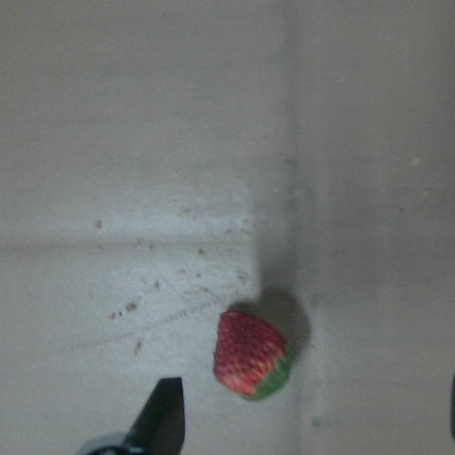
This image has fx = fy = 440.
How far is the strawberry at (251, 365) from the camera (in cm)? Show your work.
True span ≈ 3.1 cm
Edge pixels: (247, 398), (258, 318)
Span in the image = sqrt((258 - 247)^2 + (398 - 318)^2) = 81 px
Depth = focal length * true span / span in the image = 440 * 3.1 / 81 = 16.8 cm
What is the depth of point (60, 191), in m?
0.190
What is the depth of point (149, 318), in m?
0.196
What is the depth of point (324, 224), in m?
0.186
